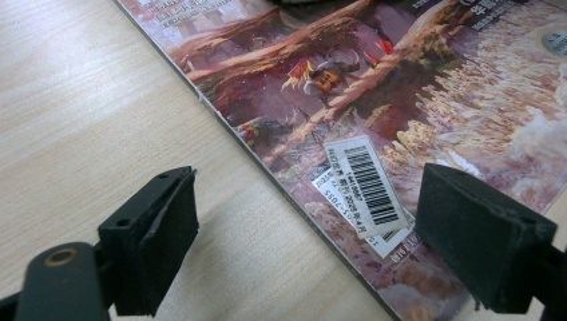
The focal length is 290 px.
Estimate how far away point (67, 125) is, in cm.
13.2
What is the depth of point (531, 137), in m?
0.12
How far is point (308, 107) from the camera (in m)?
0.13
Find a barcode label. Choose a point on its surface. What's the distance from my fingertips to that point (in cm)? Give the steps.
Where the fingertips would meet: pixel (308, 179), depth: about 11.4 cm
Barcode label: pixel (368, 183), depth: about 10.8 cm
Forward = object depth - fingertip depth = 10.8 - 11.4 = -0.6 cm
Right of the fingertips: about 2.2 cm
Down from the fingertips: about 0.1 cm
Total distance = sqrt(forward^2 + right^2 + down^2) = sqrt((-0.6)^2 + 2.2^2 + 0.1^2) = 2.3 cm
